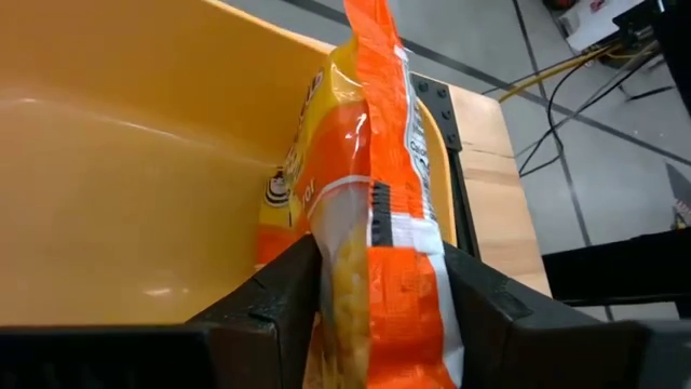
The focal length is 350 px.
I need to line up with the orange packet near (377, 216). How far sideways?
With respect to the gripper tips, the lateral displacement of the orange packet near (377, 216) is 0.3 centimeters to the left.

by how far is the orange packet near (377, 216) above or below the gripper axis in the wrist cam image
To line the gripper up with the orange packet near (377, 216) in its own frame, it must move 2.2 centimeters up.

